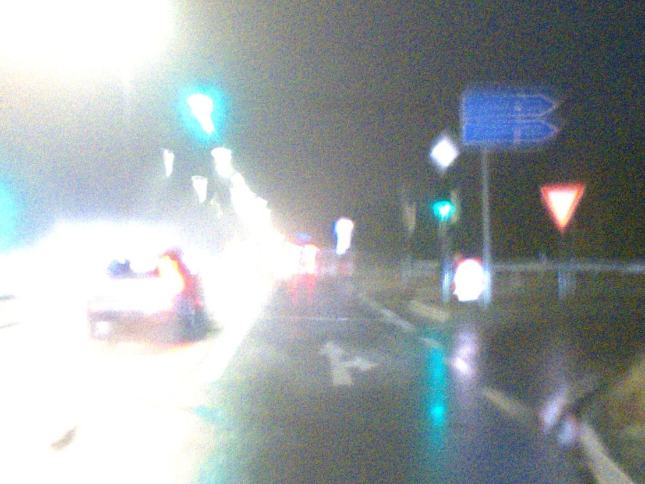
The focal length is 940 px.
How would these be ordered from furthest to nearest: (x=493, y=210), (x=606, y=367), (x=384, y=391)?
(x=493, y=210) > (x=606, y=367) > (x=384, y=391)

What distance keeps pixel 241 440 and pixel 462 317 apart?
16.4m

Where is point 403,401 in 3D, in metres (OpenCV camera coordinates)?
(0.80, 1.51, 9.30)

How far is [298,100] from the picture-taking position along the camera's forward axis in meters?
26.8

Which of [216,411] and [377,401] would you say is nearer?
[216,411]

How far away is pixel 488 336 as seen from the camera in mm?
23110

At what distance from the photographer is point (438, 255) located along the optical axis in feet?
76.4

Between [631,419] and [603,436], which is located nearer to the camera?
[603,436]

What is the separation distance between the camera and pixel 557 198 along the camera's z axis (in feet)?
83.8

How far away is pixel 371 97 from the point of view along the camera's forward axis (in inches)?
1048

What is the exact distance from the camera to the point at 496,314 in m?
21.3

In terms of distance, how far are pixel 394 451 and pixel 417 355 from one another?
590 centimetres

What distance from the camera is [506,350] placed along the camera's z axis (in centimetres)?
2303

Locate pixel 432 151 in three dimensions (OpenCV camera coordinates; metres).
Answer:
(3.13, -2.46, 26.84)

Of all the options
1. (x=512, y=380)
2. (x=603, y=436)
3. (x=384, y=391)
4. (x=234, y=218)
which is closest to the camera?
(x=603, y=436)

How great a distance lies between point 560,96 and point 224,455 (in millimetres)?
20096

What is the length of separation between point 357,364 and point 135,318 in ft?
16.7

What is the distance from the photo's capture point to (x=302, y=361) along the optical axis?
12103mm

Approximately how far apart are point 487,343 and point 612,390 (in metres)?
13.8

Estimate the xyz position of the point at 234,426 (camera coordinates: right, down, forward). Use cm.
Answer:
(-74, 147, 785)

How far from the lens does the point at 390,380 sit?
34.3 ft

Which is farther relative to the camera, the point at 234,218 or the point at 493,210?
the point at 493,210

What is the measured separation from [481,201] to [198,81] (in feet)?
27.9
